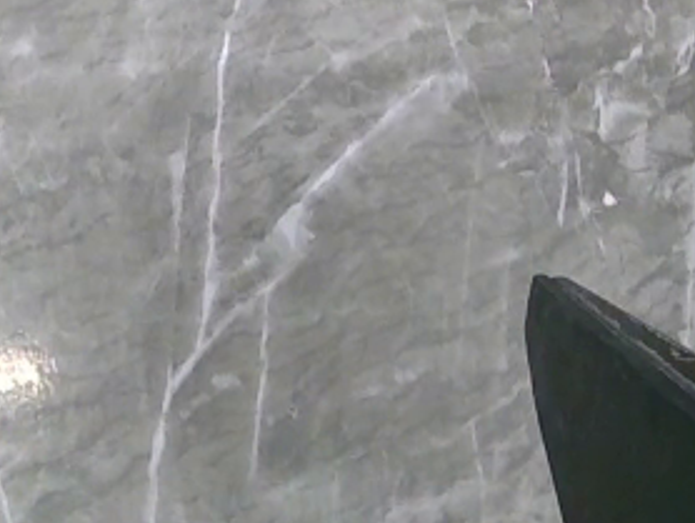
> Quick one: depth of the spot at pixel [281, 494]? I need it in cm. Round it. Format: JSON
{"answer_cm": 31}
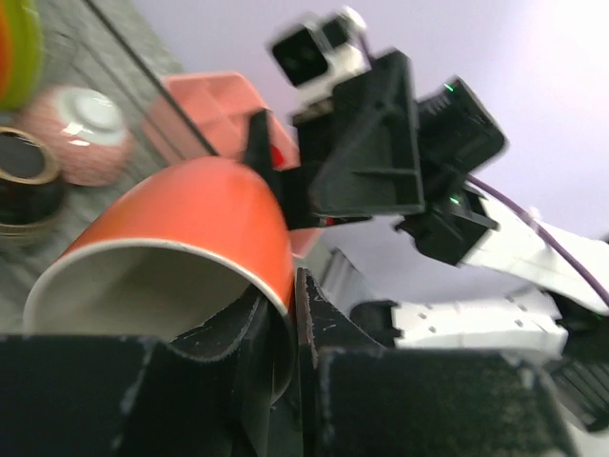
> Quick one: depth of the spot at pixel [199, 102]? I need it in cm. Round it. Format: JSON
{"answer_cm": 59}
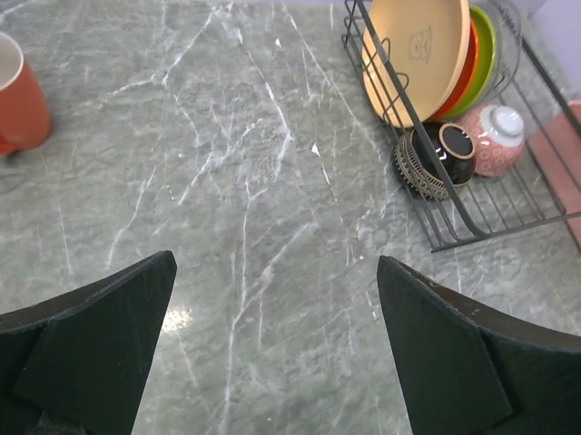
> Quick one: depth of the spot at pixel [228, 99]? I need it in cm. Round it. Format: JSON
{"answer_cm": 49}
